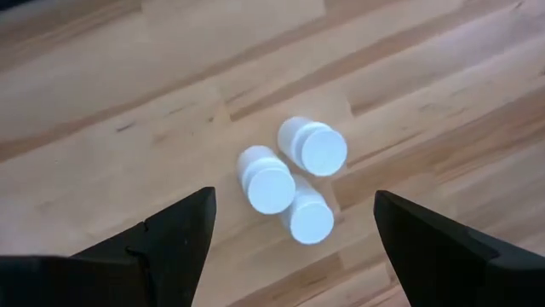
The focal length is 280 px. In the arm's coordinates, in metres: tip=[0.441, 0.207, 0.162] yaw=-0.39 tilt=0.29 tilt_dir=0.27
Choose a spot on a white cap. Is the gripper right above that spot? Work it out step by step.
White cap: at (266, 178)
Going straight down, the gripper lands at: (253, 155)
Offset right in the picture ≈ 0.004 m
Offset up in the picture ≈ -0.012 m
Picture right, in the arm's axes = (cos(yaw), sin(yaw)) = (cos(-0.39), sin(-0.39)) = (0.925, -0.380)
Picture up, in the arm's axes = (-sin(yaw), cos(yaw)) = (0.380, 0.925)
Move = offset right × picture right + offset up × picture up = 0.004 × (0.925, -0.380) + (-0.012) × (0.380, 0.925) = (-0.001, -0.013) m
Goal = tip + move = (0.441, 0.207) + (-0.001, -0.013) = (0.440, 0.194) m
Distance to move = √((-0.001)² + (-0.013)²) = 0.013 m
Lined up (within 0.02 m)? 0.013 < 0.02, so yes
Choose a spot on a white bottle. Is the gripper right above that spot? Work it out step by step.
White bottle: at (311, 143)
Going straight down, the gripper lands at: (253, 155)
Offset right in the picture ≈ 0.037 m
Offset up in the picture ≈ 0.012 m
Picture right, in the arm's axes = (cos(yaw), sin(yaw)) = (cos(-0.39), sin(-0.39)) = (0.925, -0.380)
Picture up, in the arm's axes = (-sin(yaw), cos(yaw)) = (0.380, 0.925)
Move = offset right × picture right + offset up × picture up = 0.037 × (0.925, -0.380) + 0.012 × (0.380, 0.925) = (0.039, -0.003) m
Goal = tip + move = (0.441, 0.207) + (0.039, -0.003) = (0.480, 0.204) m
Distance to move = √(0.039² + (-0.003)²) = 0.039 m
Lined up (within 0.02 m)? 0.039 ≥ 0.02, so no
